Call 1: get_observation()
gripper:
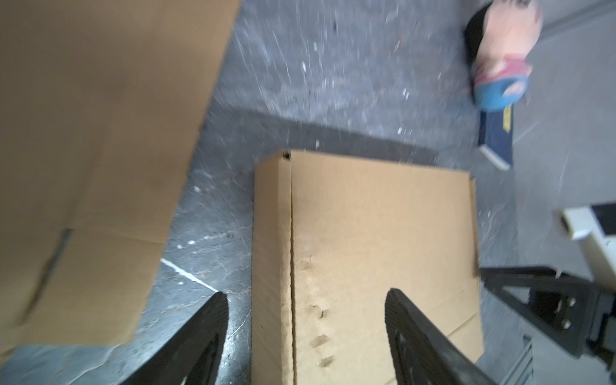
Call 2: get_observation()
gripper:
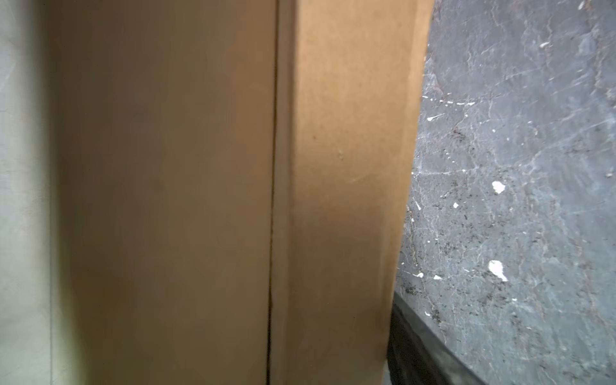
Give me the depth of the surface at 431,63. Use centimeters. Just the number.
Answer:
17.2
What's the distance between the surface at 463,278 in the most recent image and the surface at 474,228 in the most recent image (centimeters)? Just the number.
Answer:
3.6
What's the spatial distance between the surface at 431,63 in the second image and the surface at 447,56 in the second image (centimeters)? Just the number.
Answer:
1.1
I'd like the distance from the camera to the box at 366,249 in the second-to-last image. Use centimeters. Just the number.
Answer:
16.8
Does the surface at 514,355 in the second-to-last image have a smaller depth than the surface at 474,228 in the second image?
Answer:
No
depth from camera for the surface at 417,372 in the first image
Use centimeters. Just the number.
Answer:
7.7
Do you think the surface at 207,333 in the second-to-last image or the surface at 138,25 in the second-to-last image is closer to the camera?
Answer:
surface at 207,333 in the second-to-last image
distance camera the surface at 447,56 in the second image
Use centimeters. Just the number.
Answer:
16.4
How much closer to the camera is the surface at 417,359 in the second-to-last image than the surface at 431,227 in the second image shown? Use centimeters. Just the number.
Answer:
9.7
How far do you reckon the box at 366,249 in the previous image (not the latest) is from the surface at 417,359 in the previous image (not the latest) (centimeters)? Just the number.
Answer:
9.3
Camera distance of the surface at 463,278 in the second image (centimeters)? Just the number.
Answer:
15.9
